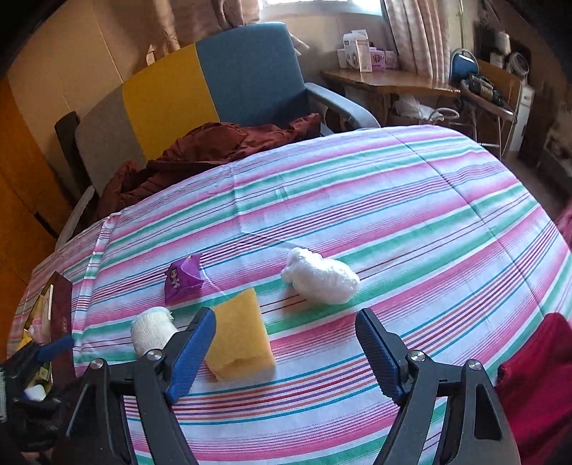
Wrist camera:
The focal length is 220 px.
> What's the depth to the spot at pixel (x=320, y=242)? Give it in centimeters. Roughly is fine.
The depth at the spot at pixel (x=320, y=242) is 25 cm.
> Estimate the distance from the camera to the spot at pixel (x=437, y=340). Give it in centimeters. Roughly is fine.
Along the camera's viewing axis, the spot at pixel (x=437, y=340) is 15 cm out.
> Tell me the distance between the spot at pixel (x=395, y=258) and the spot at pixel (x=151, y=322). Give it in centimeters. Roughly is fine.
In the real scene, the spot at pixel (x=395, y=258) and the spot at pixel (x=151, y=322) are separated by 26 cm, point to point.
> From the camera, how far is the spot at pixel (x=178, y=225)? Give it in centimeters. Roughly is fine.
The spot at pixel (x=178, y=225) lies at roughly 32 cm from the camera.
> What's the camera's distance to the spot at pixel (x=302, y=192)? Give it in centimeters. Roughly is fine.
From where the picture was taken, the spot at pixel (x=302, y=192) is about 31 cm away.
